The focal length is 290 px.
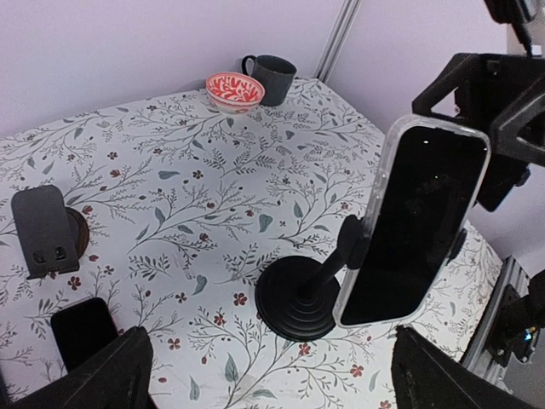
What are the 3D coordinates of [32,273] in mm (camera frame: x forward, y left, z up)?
(250, 273, -84)

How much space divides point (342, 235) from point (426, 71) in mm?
621

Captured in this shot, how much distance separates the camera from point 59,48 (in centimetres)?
34.3

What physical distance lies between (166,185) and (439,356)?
39.5 centimetres

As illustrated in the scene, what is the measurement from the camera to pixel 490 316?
1.317ft

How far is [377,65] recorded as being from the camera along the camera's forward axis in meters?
0.673

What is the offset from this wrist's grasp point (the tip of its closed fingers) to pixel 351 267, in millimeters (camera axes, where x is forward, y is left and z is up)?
(67, -47, 13)

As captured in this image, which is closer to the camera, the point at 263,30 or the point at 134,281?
the point at 134,281

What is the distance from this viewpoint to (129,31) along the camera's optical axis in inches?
16.04

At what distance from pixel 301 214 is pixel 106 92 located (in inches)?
16.62

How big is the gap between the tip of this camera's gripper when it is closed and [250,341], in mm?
230

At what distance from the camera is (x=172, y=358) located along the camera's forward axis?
0.856 feet

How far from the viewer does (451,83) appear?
16.4 cm

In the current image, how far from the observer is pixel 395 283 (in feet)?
0.575

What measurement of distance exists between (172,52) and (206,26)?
0.084 metres

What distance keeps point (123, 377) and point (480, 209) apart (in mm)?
723

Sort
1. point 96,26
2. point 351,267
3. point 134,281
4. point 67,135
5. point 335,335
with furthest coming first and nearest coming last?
point 67,135, point 96,26, point 335,335, point 134,281, point 351,267

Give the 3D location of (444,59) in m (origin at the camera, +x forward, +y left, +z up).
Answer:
(0.530, -0.399, 0.324)

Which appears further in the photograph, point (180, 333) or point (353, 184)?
point (353, 184)

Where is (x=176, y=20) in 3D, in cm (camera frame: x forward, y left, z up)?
(44.6, 17.2, 33.2)

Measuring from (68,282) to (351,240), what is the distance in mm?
310

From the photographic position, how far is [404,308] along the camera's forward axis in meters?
0.191

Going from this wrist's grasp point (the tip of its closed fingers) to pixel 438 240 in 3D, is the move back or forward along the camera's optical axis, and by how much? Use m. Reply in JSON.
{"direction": "forward", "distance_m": 0.069}

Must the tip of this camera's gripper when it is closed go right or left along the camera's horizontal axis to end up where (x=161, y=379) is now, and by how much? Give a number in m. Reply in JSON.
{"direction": "left", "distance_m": 0.110}

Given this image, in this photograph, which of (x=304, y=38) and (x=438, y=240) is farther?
(x=304, y=38)

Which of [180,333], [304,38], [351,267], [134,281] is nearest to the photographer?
[351,267]

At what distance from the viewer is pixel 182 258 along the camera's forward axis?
0.338 metres
